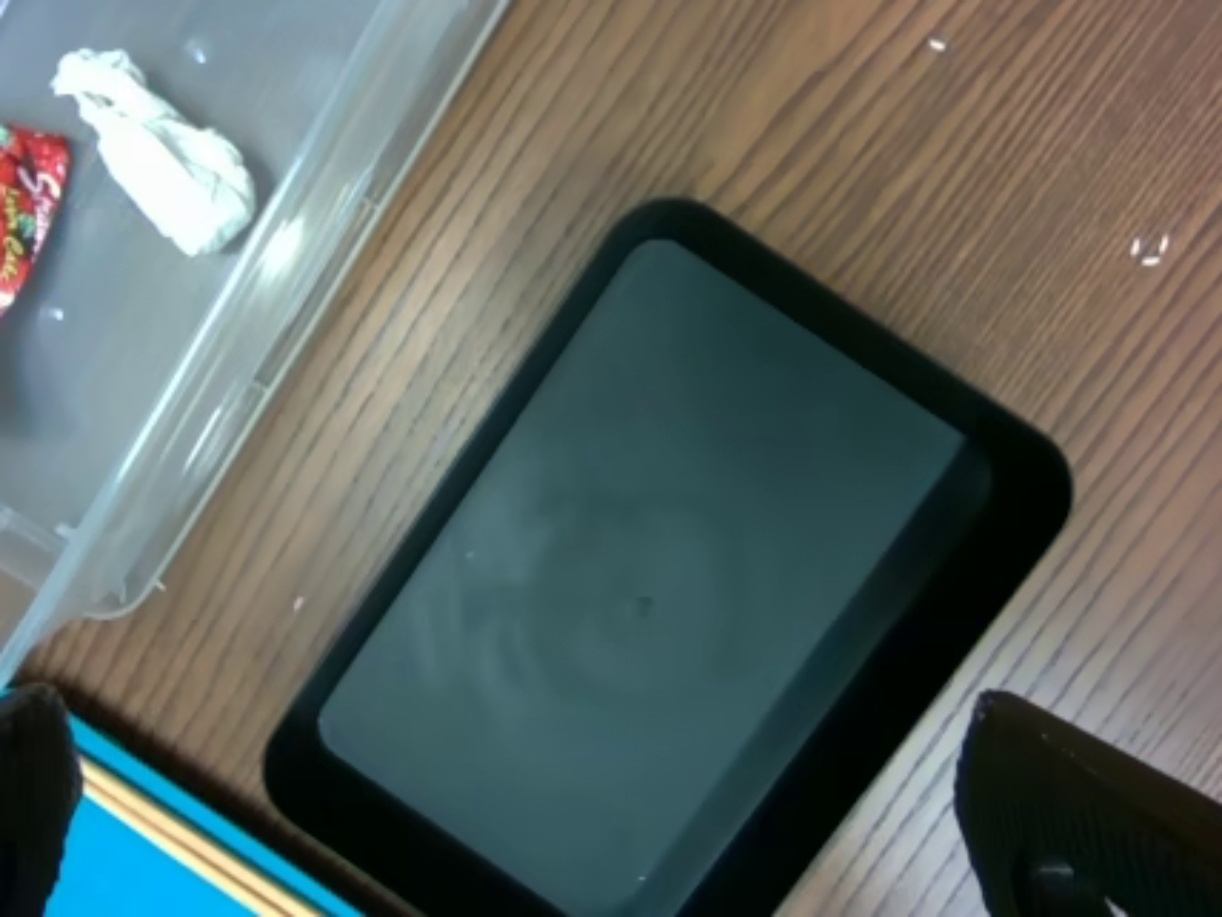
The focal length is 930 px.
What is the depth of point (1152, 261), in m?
0.345
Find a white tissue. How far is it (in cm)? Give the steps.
Pixel: (172, 161)
Edge pixels: (118, 178), (181, 115)
Size in pixels = sqrt((181 - 118)^2 + (178 - 115)^2) = 89 px
Real size ≈ 3.2 cm
Distance = focal length * real size / size in pixels = 930 * 3.2 / 89 = 33.4 cm
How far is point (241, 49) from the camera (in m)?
0.366
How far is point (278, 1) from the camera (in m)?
0.363
